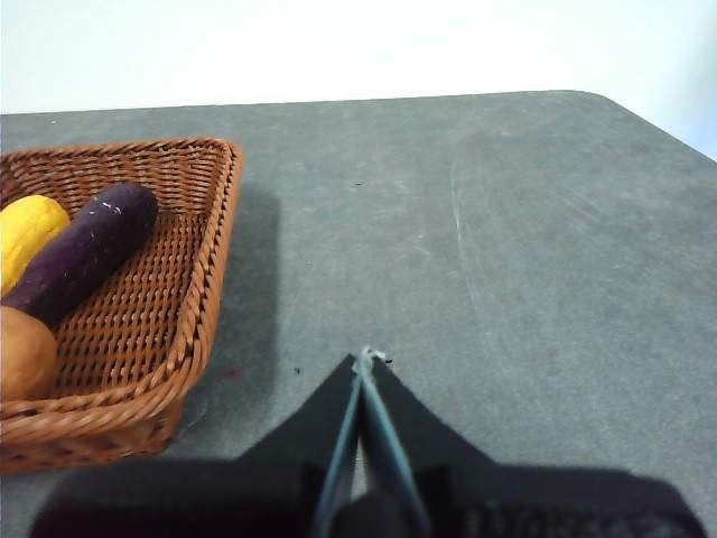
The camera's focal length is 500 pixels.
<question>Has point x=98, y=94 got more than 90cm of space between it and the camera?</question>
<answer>nope</answer>
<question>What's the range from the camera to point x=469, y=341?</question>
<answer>30.4cm</answer>
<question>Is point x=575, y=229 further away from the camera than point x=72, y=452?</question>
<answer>yep</answer>
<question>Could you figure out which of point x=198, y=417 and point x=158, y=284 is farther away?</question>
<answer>point x=158, y=284</answer>
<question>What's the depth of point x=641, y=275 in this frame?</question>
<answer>36.1cm</answer>
